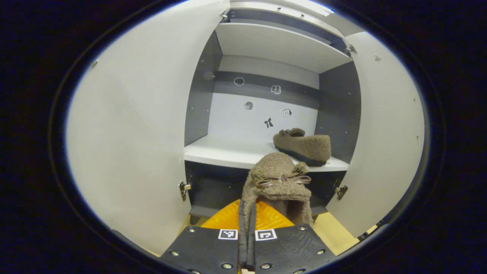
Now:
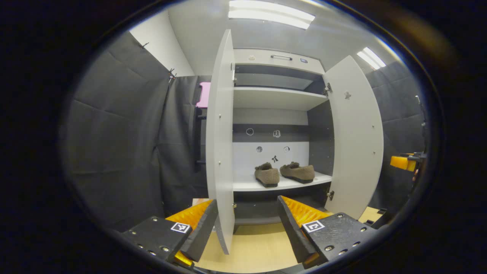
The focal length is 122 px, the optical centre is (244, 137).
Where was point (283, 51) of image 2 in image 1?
[295, 5]
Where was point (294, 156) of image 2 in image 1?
[296, 123]
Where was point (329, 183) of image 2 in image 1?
[343, 173]
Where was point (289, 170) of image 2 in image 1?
[289, 139]
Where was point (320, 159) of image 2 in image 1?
[335, 134]
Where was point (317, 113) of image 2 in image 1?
[332, 78]
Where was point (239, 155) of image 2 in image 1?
[217, 112]
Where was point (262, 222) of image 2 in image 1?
hidden
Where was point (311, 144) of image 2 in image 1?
[319, 114]
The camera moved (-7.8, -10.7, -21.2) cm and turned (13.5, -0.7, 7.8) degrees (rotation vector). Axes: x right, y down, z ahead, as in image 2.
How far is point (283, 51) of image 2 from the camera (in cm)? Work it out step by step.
Match in image 1: (295, 5)
Lens distortion: too large to triangulate
Estimated depth ≈ 51.9 cm
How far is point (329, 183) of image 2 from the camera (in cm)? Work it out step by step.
Match in image 1: (343, 173)
Lens distortion: too large to triangulate
Estimated depth ≈ 49.0 cm
